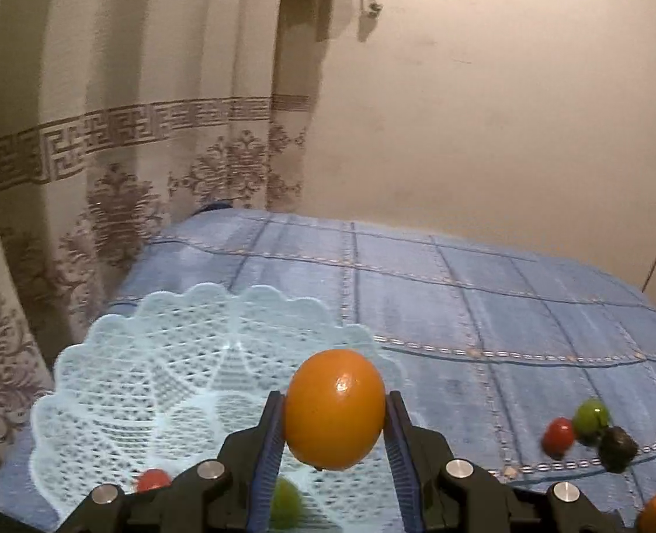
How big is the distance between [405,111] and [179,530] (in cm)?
118.1

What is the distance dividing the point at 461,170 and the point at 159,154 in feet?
3.200

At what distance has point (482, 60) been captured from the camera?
0.946 m

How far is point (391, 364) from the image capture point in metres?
0.212

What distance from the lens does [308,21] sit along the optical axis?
915 mm

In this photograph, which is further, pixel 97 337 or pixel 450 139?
pixel 450 139

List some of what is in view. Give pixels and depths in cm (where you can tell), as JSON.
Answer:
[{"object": "patterned curtain", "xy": [14, 192]}, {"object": "green fruit", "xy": [287, 502], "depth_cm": 15.1}, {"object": "pale blue lattice basket", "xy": [149, 373], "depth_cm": 22.3}, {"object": "red fruit", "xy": [153, 480]}]

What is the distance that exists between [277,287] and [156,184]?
0.713 ft

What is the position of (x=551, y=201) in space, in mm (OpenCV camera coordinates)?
(792, -257, 1097)

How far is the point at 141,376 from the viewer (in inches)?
8.60

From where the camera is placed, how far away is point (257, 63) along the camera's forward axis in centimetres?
63.6

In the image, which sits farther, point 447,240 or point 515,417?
point 447,240

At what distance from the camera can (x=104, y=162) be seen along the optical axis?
0.365 meters

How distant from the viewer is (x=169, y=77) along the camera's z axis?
382mm

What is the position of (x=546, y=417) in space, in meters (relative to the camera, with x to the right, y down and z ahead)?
(0.191, 0.125, 0.249)

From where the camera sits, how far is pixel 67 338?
0.912ft

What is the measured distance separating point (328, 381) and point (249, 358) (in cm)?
16.3

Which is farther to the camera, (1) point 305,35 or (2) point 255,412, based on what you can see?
(1) point 305,35
